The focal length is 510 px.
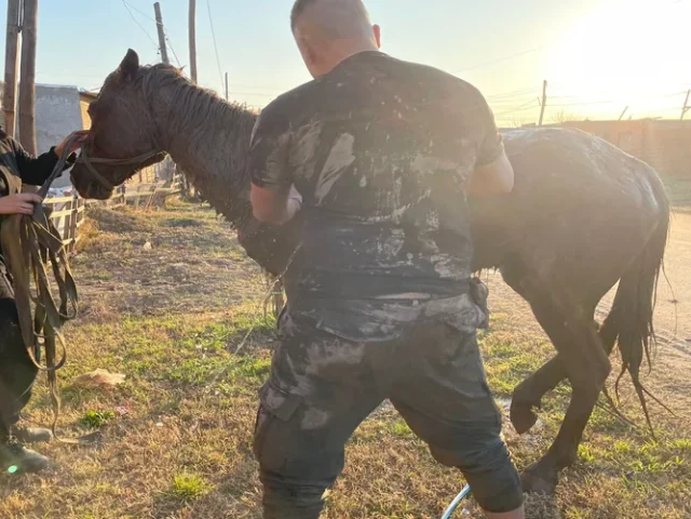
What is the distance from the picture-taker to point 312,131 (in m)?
1.48

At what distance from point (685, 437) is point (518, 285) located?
153 cm

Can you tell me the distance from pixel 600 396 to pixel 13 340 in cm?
393

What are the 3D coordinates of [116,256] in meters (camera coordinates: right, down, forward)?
(-3.89, -0.05, 8.61)

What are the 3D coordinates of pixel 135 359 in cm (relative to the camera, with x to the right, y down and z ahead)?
(-187, 89, 454)

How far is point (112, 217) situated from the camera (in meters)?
11.6

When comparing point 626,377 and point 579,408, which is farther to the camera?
point 626,377

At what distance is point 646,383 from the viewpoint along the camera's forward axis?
4122mm

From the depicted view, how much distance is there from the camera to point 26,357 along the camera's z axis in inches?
112

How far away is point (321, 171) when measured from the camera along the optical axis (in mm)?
1511

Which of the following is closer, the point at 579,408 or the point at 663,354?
the point at 579,408

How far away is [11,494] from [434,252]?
2707mm

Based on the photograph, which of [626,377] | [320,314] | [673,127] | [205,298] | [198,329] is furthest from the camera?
[673,127]

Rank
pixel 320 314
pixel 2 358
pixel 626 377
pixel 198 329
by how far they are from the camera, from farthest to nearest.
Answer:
pixel 198 329 > pixel 626 377 > pixel 2 358 > pixel 320 314

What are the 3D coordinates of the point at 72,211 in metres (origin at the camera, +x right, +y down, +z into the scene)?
(-4.50, -0.79, 8.36)

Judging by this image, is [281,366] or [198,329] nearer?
[281,366]

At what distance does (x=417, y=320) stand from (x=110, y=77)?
241 cm

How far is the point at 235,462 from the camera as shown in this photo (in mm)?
3052

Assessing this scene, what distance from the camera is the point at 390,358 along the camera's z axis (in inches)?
60.9

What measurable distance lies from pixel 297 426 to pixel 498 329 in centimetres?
420

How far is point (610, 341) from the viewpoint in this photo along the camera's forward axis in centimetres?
345

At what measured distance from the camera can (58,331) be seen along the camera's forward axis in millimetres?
2838

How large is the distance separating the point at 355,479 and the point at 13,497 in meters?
1.83
